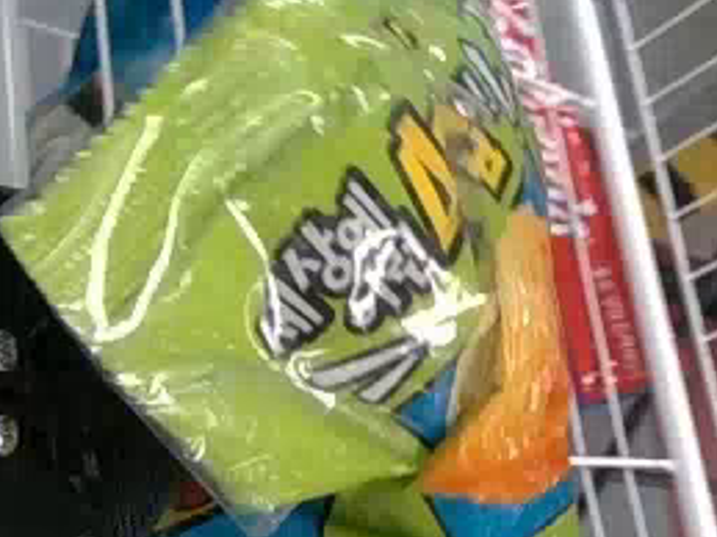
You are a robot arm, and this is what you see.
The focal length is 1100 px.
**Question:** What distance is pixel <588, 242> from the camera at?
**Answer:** The camera is separated from pixel <588, 242> by 442 millimeters.

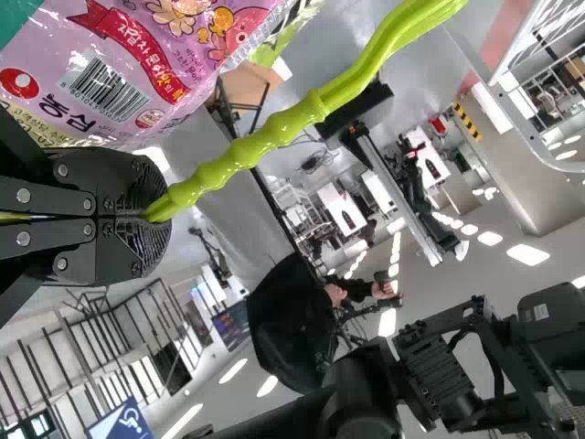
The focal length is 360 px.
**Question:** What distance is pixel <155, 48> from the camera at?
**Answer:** The camera is separated from pixel <155, 48> by 228 millimeters.

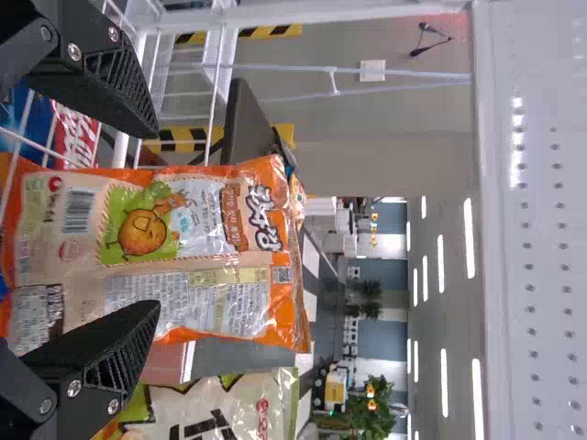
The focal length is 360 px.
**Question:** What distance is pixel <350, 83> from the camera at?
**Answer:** The camera is separated from pixel <350, 83> by 1728 millimeters.

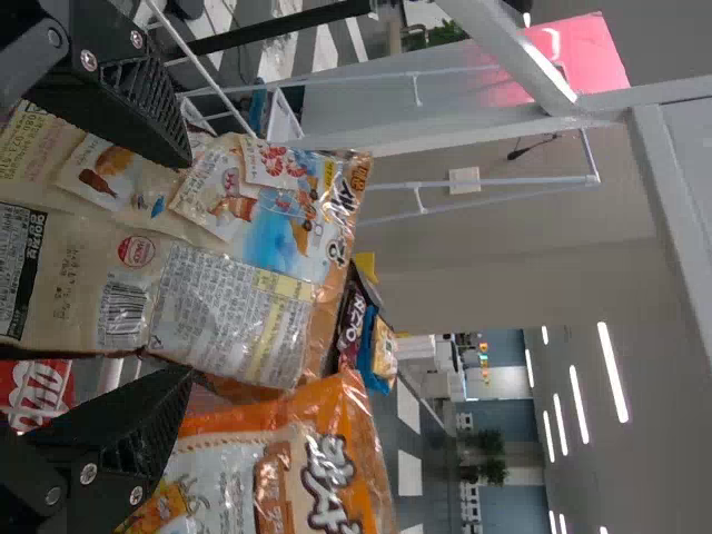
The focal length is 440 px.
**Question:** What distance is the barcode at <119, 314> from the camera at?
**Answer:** The camera is separated from the barcode at <119, 314> by 196 millimeters.

